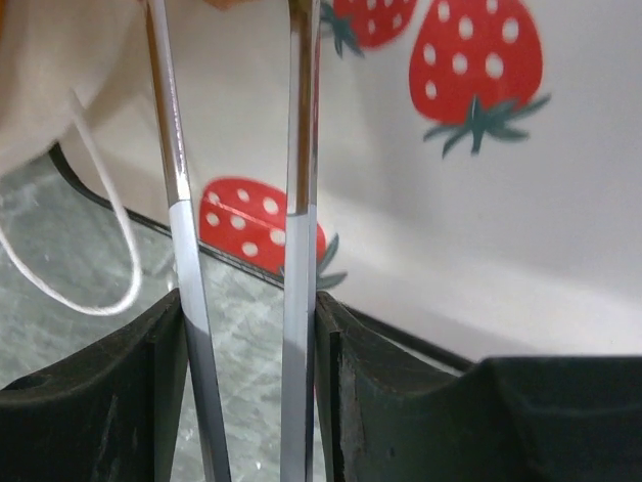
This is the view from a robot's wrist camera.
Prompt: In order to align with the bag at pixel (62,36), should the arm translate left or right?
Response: left

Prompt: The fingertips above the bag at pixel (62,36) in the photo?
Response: no

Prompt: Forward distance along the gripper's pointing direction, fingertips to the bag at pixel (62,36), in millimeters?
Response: 140

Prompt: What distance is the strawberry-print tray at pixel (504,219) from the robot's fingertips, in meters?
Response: 0.107

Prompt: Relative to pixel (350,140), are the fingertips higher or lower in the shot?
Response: lower

